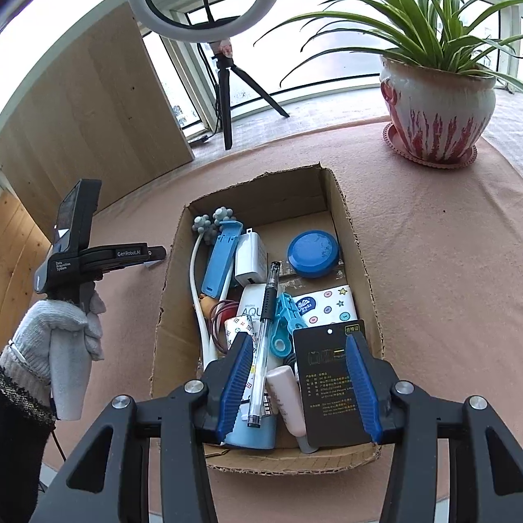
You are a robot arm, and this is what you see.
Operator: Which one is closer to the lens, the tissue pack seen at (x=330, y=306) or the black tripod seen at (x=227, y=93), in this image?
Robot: the tissue pack
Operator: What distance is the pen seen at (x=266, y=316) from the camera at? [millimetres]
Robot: 194 mm
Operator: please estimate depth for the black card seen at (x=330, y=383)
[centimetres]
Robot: 16 cm
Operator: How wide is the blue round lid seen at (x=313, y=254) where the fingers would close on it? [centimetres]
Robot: 5 cm
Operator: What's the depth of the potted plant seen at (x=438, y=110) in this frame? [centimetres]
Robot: 21 cm
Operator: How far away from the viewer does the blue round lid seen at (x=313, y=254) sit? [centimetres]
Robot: 24 cm
